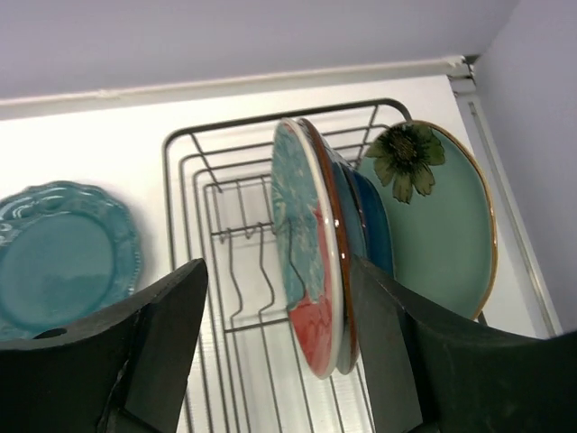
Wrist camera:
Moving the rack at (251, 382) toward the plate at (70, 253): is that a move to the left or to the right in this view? left
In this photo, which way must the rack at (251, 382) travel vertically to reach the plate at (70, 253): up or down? up
